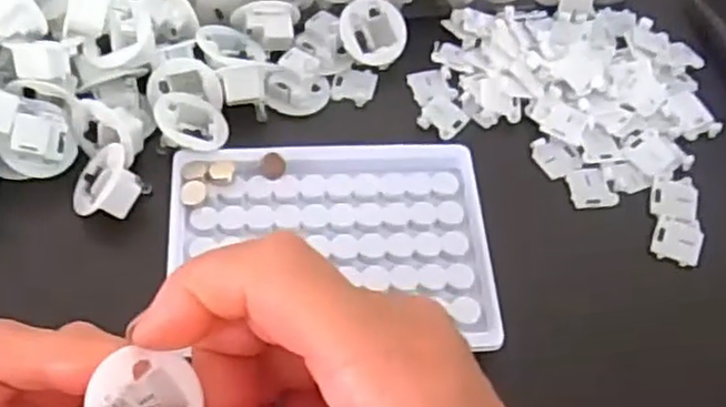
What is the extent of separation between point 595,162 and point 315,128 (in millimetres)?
132

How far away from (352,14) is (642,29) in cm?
15.2

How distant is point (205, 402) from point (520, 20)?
10.56 inches

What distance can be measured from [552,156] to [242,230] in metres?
0.150

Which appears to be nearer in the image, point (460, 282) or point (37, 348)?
point (37, 348)

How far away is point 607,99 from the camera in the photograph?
37.3cm

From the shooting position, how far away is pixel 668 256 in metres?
0.331

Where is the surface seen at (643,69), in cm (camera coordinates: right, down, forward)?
(13.7, -6.5, 38.0)

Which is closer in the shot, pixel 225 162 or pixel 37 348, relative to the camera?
pixel 37 348

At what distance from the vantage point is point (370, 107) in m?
0.367

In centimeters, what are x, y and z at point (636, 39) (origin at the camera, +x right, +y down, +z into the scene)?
(13.9, -8.3, 39.5)

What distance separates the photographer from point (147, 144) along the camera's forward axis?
0.339 meters

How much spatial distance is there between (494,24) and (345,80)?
3.15 inches

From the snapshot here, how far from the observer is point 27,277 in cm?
33.4

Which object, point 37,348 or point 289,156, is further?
point 289,156

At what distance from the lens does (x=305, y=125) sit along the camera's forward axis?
0.364m

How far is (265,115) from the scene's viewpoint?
35.6 cm

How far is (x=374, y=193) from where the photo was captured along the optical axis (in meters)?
0.327

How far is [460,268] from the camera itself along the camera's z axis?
1.016ft

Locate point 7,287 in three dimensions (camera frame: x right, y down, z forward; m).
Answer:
(-0.162, 0.038, 0.333)

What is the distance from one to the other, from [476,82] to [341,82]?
0.215ft
